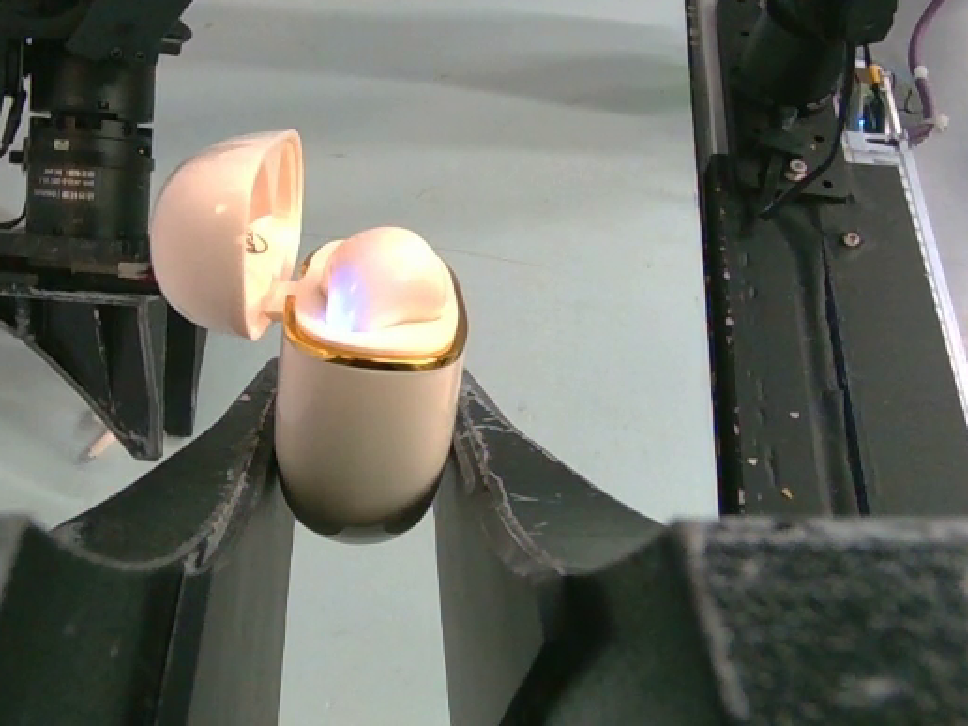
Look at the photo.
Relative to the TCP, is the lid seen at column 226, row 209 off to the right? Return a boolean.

False

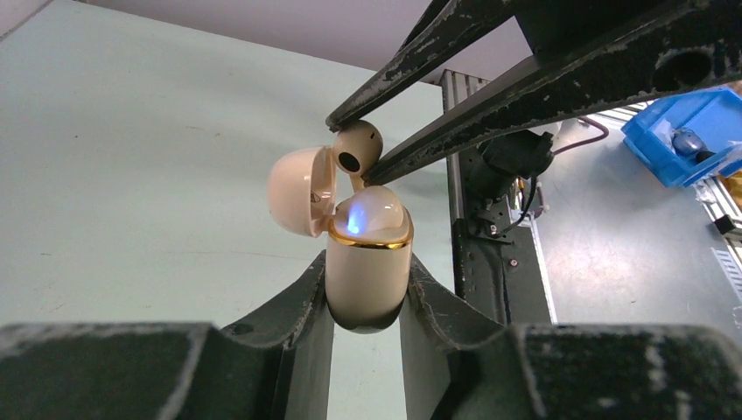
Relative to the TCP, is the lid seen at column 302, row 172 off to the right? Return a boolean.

False

